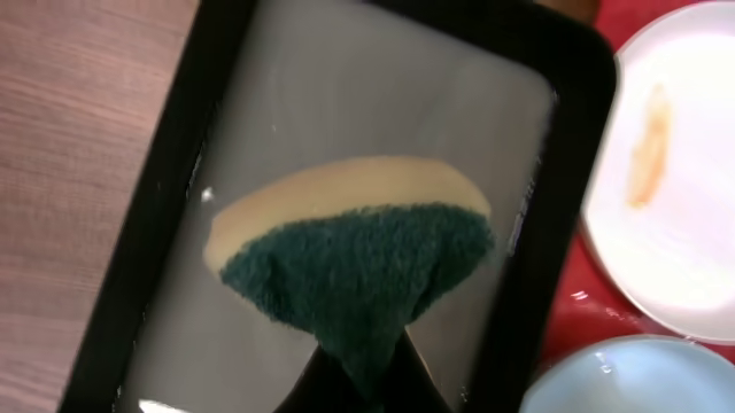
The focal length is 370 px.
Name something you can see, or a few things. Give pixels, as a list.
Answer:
- green-and-yellow sponge (357, 270)

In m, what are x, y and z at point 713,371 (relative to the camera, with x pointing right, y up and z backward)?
(0.201, -0.095, -0.215)

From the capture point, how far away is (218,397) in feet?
0.621

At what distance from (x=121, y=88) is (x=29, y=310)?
118 mm

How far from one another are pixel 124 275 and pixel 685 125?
30.7 cm

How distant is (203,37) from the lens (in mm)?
157

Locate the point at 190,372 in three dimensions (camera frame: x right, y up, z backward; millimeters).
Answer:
(-90, -84, -187)

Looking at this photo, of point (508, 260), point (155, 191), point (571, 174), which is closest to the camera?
point (155, 191)

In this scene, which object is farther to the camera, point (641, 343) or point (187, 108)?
point (641, 343)

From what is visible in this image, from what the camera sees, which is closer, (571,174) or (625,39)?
(571,174)

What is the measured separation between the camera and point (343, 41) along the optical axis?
195mm

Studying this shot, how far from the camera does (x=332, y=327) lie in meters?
0.072

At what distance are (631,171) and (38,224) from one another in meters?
0.317

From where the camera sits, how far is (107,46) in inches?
7.28

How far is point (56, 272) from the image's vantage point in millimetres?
182

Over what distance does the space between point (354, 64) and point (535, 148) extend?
0.110 meters

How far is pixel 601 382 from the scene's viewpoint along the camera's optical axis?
8.25 inches

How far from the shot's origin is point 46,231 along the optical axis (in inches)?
7.14
